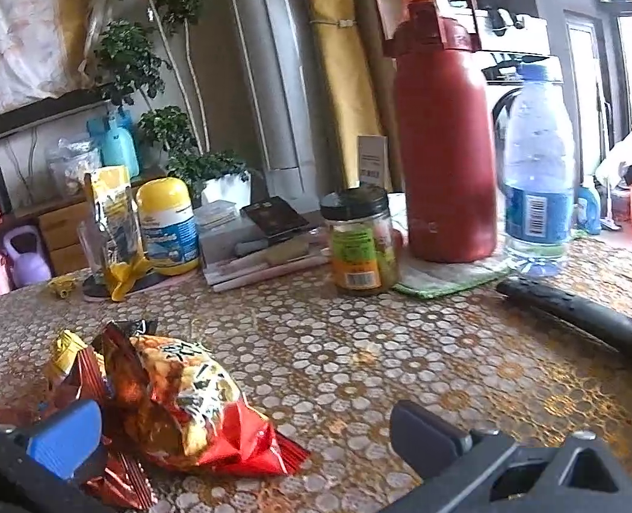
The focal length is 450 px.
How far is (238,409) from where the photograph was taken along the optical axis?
0.199m

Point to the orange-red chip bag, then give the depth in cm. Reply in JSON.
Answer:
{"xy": [191, 405], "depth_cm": 17.9}

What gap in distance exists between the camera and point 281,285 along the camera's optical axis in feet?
1.445

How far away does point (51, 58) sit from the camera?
141.9cm

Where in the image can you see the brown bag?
(112, 483)

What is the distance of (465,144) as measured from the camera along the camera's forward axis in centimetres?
39.0

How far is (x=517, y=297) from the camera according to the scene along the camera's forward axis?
335 millimetres

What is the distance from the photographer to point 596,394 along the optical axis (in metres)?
0.225

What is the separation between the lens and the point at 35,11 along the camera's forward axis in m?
1.320

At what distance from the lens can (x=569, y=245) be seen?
0.433 meters

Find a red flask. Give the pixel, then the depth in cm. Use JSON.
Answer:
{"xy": [437, 153], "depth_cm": 40.0}

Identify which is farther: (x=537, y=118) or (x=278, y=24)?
(x=278, y=24)

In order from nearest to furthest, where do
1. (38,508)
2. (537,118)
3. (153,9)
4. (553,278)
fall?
(38,508) → (537,118) → (553,278) → (153,9)

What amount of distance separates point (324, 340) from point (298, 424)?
3.69 inches

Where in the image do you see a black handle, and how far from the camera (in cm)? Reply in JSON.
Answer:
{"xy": [575, 316], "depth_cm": 28.4}

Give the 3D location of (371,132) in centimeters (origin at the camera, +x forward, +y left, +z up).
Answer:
(152.5, -19.8, 43.1)

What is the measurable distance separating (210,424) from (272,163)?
1.530 meters

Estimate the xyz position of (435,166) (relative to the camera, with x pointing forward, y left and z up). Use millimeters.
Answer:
(404, -112, 84)

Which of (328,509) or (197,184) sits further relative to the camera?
(197,184)

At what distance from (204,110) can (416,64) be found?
142.8 cm

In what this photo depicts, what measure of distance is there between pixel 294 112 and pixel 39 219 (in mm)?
985
